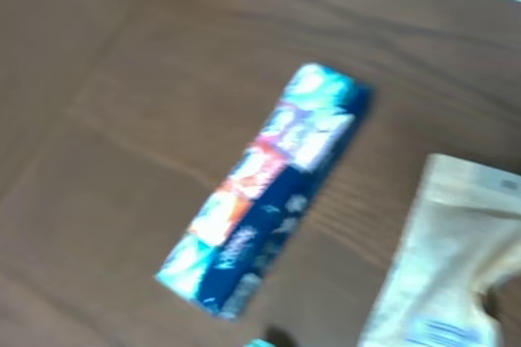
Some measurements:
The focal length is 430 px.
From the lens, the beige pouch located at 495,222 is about 38.9 cm away.
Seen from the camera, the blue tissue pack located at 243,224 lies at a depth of 40.1 cm.
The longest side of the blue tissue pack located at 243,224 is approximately 26.7 cm.
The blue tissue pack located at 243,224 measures 8.1 cm across.
